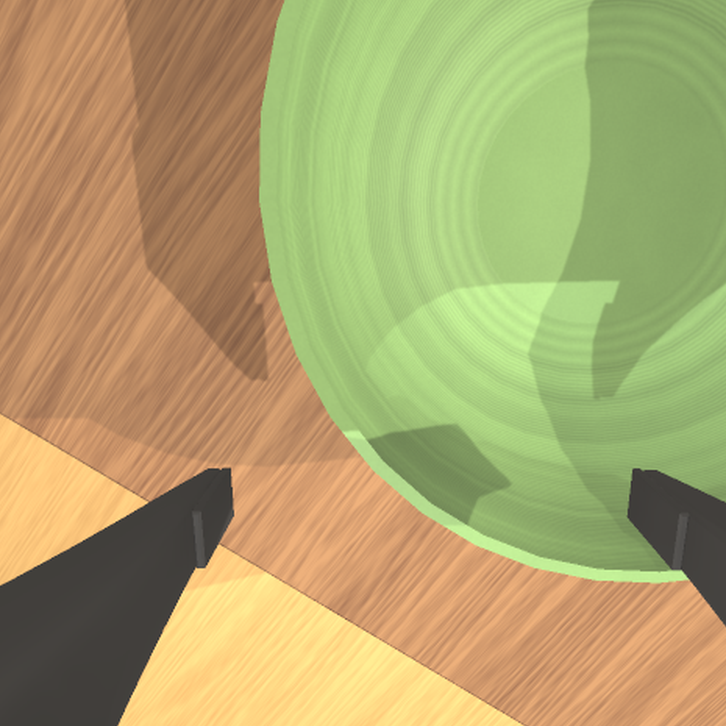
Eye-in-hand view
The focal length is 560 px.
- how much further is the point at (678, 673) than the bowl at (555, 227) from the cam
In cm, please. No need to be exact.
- 4 centimeters
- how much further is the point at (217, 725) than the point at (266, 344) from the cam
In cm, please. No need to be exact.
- 86 centimeters
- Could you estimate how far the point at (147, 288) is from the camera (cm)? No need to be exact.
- 17 centimeters
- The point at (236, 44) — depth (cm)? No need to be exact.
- 15 centimeters
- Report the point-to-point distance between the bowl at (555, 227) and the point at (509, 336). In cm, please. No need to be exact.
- 3 centimeters
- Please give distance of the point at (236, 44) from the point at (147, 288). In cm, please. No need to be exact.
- 7 centimeters
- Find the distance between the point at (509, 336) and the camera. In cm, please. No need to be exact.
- 16 centimeters
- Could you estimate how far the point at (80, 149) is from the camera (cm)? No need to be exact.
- 16 centimeters
